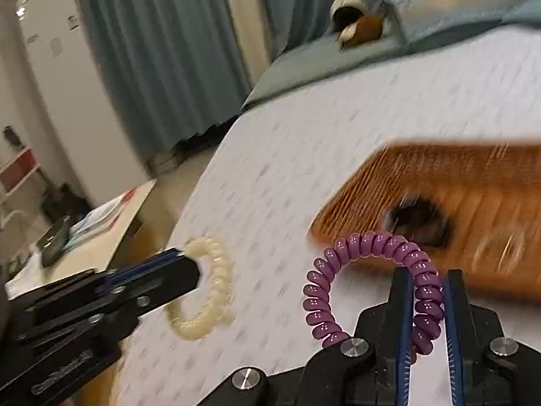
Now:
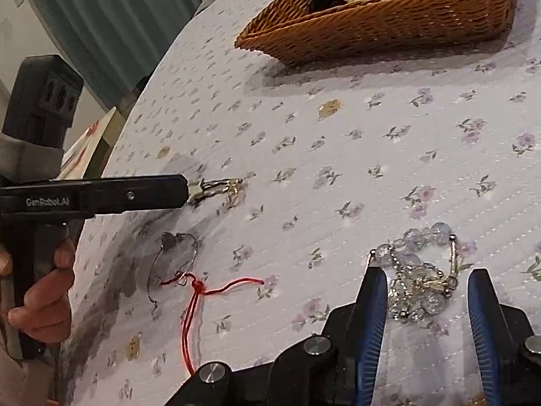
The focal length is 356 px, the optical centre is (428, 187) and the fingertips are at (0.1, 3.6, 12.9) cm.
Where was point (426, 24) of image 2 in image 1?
[508, 284]
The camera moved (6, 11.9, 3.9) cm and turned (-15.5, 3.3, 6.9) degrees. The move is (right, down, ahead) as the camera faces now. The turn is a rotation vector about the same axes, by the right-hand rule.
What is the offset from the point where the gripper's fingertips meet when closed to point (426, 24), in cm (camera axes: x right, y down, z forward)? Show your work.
Match in image 1: (508, 284)
Lens distortion: too large to triangulate
Depth by eye ≈ 24.9 cm
Right of the camera ≈ -0.1 cm
Down from the camera ≈ -12.3 cm
From the fingertips = (right, down, depth) - fingertips = (-0.1, -12.3, 24.9) - (0.1, 3.6, 12.9) = (-0.2, -15.9, 12.0) cm
Between the fingers? no
